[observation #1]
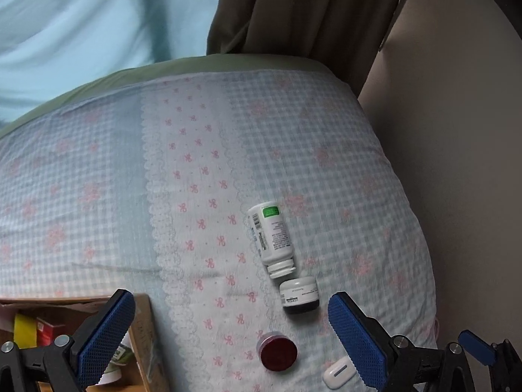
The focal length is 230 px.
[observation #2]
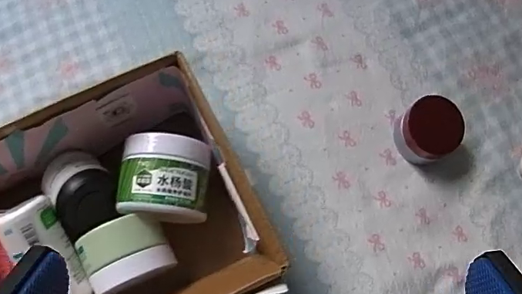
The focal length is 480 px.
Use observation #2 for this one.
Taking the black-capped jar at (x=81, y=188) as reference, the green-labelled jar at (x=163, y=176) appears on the right side in the photo.
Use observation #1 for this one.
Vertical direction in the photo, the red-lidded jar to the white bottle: up.
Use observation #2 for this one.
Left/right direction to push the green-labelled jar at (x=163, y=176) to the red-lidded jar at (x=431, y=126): right.
